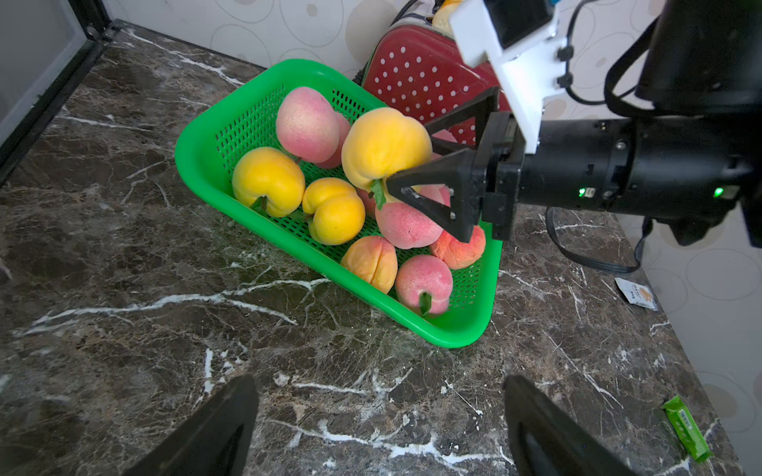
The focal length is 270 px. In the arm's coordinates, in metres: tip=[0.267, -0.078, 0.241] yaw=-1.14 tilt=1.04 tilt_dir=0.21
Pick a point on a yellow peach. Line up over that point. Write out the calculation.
Yellow peach: at (383, 148)
Where the gripper would land: (300, 398)
Offset right in the image ≈ 0.021 m
Offset up in the image ≈ 0.165 m
Image right, in the arm's axes = (cos(yaw), sin(yaw)) = (cos(-1.14), sin(-1.14)) = (0.418, -0.909)
Image up, in the arm's axes = (-sin(yaw), cos(yaw)) = (0.909, 0.418)
Move = offset right × image right + offset up × image up = 0.021 × (0.418, -0.909) + 0.165 × (0.909, 0.418) = (0.159, 0.050) m
Target = tip + move = (0.267, -0.078) + (0.159, 0.050) = (0.426, -0.028) m
Distance to move = √(0.159² + 0.050²) = 0.167 m
Lined up already (within 0.02 m)? 0.167 ≥ 0.02, so no
